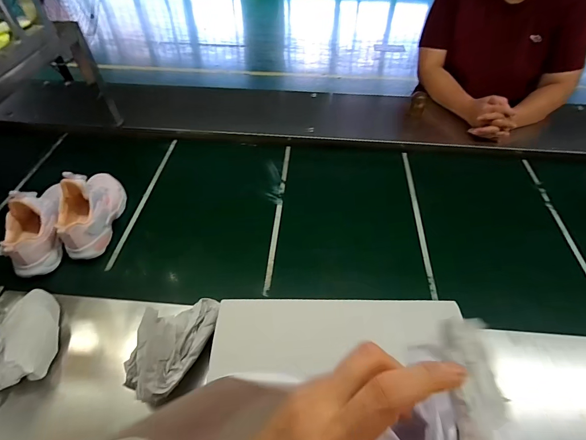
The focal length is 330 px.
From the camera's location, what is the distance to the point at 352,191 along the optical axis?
77.9 centimetres

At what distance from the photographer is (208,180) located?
2.621 feet

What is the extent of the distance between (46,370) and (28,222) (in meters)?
0.31

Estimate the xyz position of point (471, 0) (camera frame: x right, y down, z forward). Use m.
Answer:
(0.492, -0.604, 0.905)

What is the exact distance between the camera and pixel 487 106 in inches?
32.24

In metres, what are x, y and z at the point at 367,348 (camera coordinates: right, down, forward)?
(0.040, 0.069, 0.177)

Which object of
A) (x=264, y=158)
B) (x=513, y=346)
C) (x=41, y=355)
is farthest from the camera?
(x=264, y=158)

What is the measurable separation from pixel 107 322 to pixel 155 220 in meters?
0.36

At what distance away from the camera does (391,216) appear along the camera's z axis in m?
0.73

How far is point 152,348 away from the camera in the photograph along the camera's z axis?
1.388ft

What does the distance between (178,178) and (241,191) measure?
16.2 cm

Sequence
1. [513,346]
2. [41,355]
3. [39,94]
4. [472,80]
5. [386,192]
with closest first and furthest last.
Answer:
1. [41,355]
2. [513,346]
3. [386,192]
4. [472,80]
5. [39,94]

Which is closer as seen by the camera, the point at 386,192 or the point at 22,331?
the point at 22,331

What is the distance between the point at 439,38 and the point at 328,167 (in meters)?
0.57

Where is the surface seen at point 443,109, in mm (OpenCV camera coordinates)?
(433, -317, 945)

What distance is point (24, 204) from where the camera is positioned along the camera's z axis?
60.1 centimetres

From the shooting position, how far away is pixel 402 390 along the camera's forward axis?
0.14m

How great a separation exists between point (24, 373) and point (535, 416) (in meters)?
0.73

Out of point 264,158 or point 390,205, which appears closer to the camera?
point 390,205

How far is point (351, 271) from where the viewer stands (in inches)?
24.91

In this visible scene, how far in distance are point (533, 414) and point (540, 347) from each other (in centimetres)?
10.0

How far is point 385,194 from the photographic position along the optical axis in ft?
2.50

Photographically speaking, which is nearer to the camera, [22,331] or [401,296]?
[22,331]
